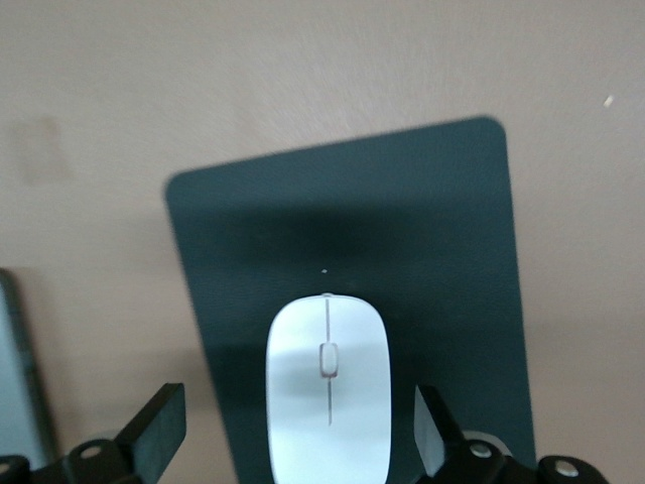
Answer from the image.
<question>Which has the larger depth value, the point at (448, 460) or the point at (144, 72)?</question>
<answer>Probably the point at (144, 72).</answer>
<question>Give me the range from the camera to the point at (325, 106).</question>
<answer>Maybe 7.0 in.</answer>
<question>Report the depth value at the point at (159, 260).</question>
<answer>7.5 in.</answer>
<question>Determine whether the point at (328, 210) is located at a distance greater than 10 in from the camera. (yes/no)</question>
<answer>no</answer>
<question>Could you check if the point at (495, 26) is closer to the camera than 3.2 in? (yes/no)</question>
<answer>no</answer>
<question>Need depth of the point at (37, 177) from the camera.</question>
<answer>Roughly 7.2 in from the viewpoint.</answer>
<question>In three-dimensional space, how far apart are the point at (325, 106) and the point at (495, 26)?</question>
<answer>Around 3.3 in.</answer>
